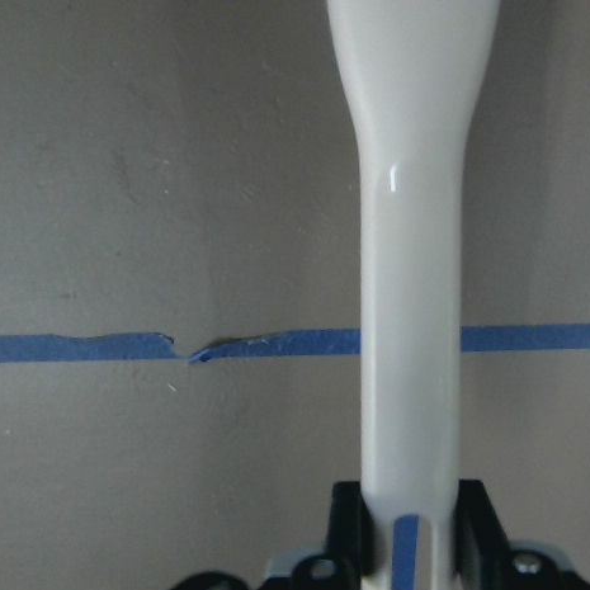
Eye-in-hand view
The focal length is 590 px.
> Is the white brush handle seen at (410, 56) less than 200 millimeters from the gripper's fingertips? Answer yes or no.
yes
